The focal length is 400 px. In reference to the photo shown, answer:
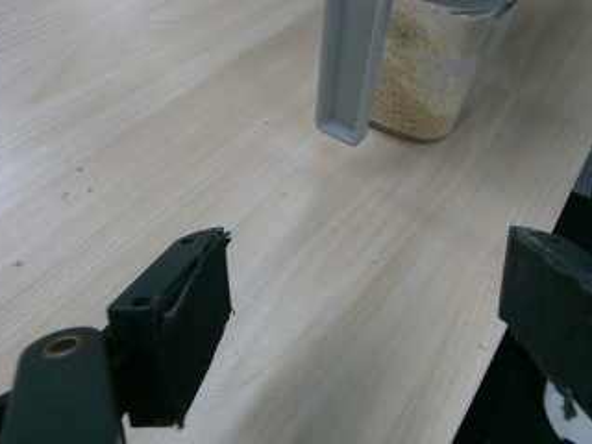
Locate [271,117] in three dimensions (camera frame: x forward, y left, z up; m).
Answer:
(0.209, 0.012, 0.054)

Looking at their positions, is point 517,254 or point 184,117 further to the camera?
point 184,117

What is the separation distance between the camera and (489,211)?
17.3cm

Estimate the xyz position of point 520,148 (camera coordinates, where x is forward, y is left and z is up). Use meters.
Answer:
(0.195, -0.115, 0.038)

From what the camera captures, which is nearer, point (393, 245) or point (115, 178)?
point (393, 245)

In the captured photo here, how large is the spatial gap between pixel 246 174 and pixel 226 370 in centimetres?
8.7

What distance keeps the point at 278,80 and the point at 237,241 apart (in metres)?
0.107

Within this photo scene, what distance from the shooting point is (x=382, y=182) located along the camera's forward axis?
0.183 metres

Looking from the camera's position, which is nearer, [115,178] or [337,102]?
[337,102]

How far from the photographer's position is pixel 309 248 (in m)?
0.164

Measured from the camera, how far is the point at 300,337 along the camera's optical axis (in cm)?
14.3

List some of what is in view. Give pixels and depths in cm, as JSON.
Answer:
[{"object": "jar", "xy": [433, 74], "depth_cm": 16.3}]

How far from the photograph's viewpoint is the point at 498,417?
0.181 meters

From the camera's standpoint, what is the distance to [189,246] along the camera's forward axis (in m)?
0.090

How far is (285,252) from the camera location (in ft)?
0.535

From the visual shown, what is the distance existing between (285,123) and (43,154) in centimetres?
11.3

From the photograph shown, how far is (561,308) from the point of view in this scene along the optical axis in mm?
73

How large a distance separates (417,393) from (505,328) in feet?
0.141
